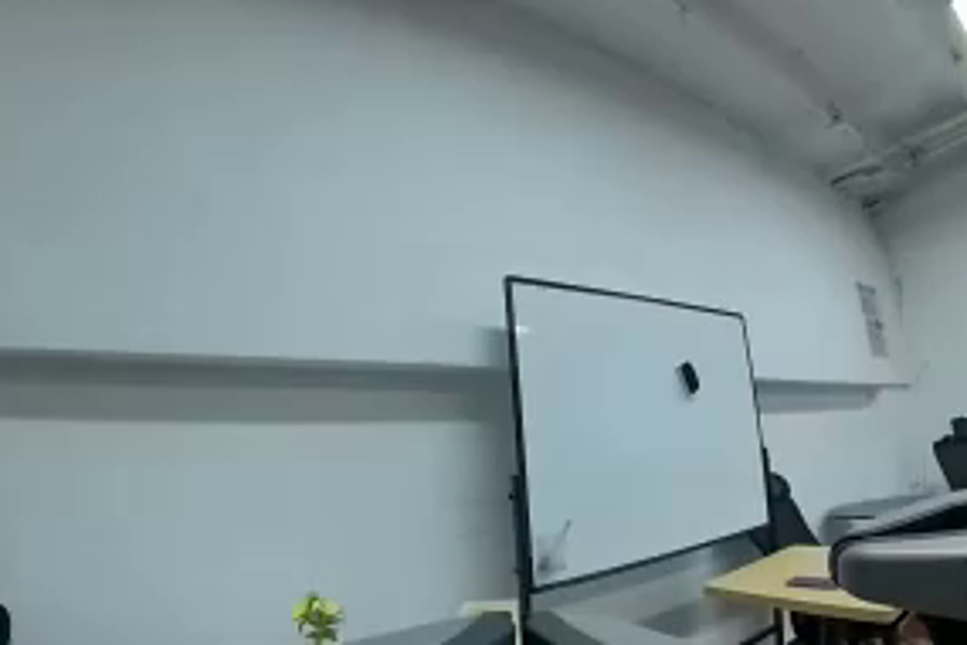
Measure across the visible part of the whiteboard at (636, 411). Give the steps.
Real size ~ 88.5 cm
Opposite edges: (630, 297), (644, 561)
Apparent size = sqrt((644 - 630)**2 + (561 - 297)**2) = 264 px
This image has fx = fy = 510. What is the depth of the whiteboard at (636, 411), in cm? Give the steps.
Distance from the camera = focal length * real size / apparent size = 510 * 88.5 / 264 = 171.0 cm
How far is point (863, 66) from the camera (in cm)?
252.2
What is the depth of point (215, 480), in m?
1.233
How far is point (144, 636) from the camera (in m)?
1.047
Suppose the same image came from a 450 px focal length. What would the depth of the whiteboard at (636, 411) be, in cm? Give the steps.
Distance from the camera = focal length * real size / apparent size = 450 * 88.5 / 264 = 150.9 cm
